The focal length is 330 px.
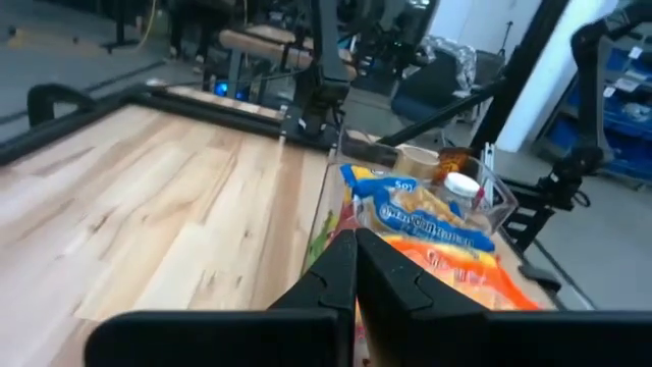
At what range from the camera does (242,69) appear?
212.4 centimetres

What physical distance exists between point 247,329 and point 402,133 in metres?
0.712

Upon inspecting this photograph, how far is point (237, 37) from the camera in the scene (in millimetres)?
1860

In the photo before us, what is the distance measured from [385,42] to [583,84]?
1.727 m

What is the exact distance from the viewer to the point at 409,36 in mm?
1930

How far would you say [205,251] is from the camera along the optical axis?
1.234 ft

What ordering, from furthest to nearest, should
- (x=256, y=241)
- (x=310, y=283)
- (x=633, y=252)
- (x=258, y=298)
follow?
(x=633, y=252) > (x=256, y=241) > (x=258, y=298) > (x=310, y=283)

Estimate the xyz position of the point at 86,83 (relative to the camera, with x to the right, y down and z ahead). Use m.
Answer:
(-2.132, -0.911, 2.872)

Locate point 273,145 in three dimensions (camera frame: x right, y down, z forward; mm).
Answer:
(-112, -84, 677)

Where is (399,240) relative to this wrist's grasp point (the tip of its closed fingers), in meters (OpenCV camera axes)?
(0.048, 0.024, 0.157)

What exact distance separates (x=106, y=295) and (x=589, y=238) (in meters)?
3.492

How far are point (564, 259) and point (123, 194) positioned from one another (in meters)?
2.849

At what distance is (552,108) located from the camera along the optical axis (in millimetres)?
3835

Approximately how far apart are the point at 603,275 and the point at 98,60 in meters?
4.942

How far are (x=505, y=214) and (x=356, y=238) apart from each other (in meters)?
0.429

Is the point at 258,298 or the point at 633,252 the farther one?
the point at 633,252

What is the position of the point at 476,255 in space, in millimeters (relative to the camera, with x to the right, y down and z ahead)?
(125, 58, 276)

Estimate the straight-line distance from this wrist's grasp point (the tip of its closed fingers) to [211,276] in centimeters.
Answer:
28.3

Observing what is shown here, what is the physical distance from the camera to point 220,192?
485 mm

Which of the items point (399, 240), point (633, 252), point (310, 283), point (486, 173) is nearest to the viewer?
point (310, 283)

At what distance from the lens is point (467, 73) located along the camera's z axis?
115.01 inches

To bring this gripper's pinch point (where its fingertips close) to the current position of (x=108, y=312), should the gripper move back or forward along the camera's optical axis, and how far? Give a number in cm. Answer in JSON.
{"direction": "forward", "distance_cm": 17.4}

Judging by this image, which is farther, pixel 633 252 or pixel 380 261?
pixel 633 252

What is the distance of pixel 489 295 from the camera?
246 millimetres

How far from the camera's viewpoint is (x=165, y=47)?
14.616 feet

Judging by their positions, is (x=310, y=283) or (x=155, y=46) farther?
(x=155, y=46)

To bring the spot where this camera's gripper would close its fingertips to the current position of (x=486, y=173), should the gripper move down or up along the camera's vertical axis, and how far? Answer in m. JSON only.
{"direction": "up", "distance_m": 0.041}
